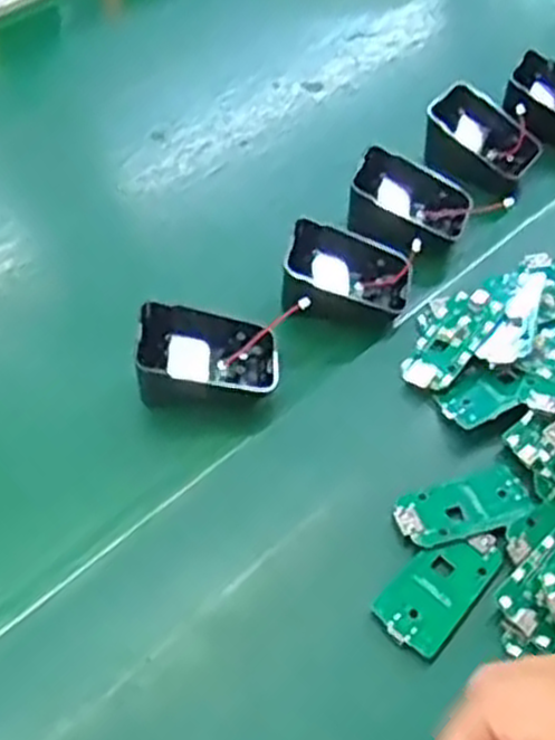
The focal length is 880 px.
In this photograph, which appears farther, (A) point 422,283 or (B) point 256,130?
(B) point 256,130

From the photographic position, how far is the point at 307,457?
16.70 inches

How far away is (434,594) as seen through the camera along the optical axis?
376 millimetres

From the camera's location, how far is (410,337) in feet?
1.512

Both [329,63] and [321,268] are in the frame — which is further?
[329,63]

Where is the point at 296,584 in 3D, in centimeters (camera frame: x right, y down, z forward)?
(0.8, 9.1, 37.9)

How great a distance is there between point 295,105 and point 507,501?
32.5cm

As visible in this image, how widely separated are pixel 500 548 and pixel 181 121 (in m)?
0.358

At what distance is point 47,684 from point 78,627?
24mm

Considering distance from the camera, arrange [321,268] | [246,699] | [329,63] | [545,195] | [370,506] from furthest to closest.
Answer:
[329,63], [545,195], [321,268], [370,506], [246,699]

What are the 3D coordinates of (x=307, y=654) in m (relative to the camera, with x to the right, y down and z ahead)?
(0.012, 0.115, 0.360)

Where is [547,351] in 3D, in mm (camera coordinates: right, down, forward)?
(135, -9, 436)

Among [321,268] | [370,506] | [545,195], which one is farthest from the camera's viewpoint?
[545,195]

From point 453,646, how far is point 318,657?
2.21 inches

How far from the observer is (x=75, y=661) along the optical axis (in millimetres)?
359

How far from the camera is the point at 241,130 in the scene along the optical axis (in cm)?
57.9

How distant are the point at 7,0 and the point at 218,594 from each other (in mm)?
499

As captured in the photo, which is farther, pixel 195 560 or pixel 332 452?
pixel 332 452

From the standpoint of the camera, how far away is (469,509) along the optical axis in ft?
1.310

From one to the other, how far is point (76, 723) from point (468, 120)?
404mm

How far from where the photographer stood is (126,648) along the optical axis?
362mm

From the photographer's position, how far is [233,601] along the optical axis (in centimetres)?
37.2

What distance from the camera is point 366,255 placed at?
47.8 centimetres
